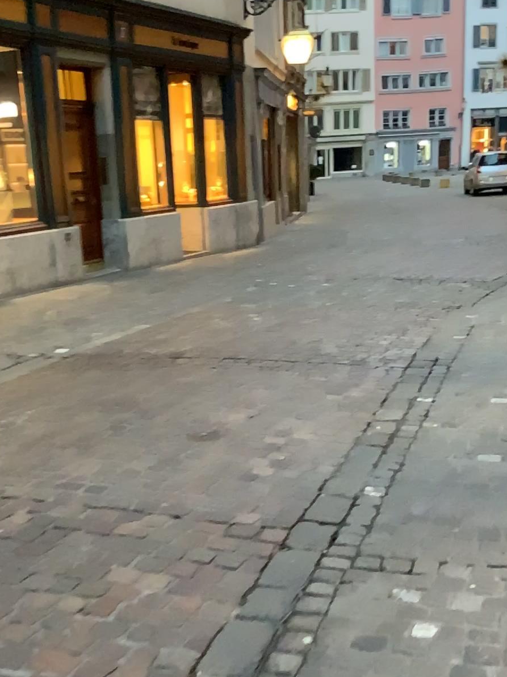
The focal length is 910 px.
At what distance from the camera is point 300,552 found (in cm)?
309

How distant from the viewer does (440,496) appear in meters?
3.56

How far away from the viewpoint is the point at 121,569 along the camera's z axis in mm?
2941

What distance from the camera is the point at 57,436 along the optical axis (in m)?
4.36

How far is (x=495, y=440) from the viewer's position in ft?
13.8

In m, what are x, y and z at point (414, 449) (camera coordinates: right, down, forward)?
(0.74, 0.51, 4.15)

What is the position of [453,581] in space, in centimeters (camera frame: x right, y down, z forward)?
(63, 76, 282)

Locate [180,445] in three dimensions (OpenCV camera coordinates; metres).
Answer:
(-0.34, 0.50, 4.19)

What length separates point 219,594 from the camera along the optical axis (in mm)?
2781

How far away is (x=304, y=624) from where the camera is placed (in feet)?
8.48

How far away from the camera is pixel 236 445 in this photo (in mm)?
4186

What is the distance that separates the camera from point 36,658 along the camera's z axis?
7.85ft
